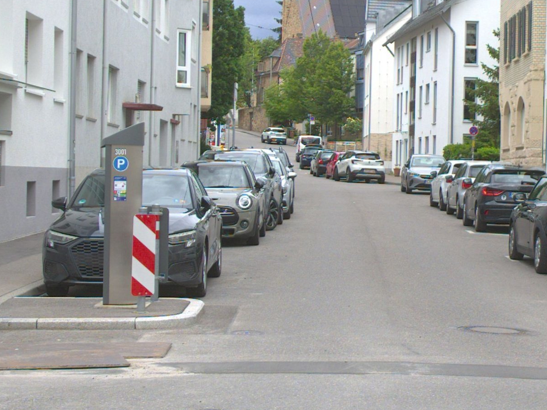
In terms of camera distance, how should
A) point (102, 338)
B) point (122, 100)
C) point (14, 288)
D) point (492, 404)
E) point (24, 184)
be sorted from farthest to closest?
point (122, 100), point (24, 184), point (14, 288), point (102, 338), point (492, 404)

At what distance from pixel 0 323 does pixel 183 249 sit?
5.94 feet

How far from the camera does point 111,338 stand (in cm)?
1371

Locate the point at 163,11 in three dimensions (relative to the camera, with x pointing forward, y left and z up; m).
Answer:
(41.67, 2.95, 5.16)

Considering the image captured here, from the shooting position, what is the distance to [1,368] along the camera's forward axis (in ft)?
36.2

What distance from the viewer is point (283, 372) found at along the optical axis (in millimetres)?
11128

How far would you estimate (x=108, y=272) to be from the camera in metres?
16.7

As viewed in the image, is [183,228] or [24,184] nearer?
[183,228]

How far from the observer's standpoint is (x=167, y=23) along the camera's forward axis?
42444mm

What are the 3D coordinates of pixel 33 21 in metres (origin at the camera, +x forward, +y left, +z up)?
(24.31, 3.74, 2.83)

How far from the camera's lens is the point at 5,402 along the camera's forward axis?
9.51 meters

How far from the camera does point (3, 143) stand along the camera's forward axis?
2263 centimetres

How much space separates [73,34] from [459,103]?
50910 millimetres

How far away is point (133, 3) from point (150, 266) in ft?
74.0

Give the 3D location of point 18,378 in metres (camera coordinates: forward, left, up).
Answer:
(10.71, 1.75, -1.19)

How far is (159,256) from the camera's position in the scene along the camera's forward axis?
1441 centimetres

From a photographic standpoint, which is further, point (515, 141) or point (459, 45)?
point (459, 45)

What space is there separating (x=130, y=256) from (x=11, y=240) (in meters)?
8.99

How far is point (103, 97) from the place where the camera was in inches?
1306

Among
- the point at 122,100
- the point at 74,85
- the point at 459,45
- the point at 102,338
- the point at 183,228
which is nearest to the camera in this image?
the point at 102,338

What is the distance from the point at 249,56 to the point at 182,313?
62.0 m

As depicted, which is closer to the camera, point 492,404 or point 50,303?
point 492,404

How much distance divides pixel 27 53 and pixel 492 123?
167 ft
